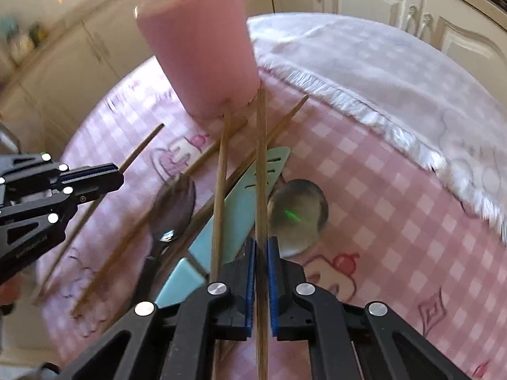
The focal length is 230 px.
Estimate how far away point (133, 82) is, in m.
0.26
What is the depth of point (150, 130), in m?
0.20
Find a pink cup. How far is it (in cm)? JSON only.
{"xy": [197, 36], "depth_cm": 12.8}
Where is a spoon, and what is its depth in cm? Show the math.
Position in the image: (298, 207)
Edge pixels: (281, 187), (312, 244)
Apparent size = sqrt((312 - 281)^2 + (244 - 187)^2) = 65 px
Physical size: about 4.2 cm
Distance from the camera = focal length * physical size / apparent size = 230 * 4.2 / 65 = 14.9 cm
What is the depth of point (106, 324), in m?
0.13
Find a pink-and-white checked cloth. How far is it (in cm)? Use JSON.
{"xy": [399, 242], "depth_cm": 12.7}
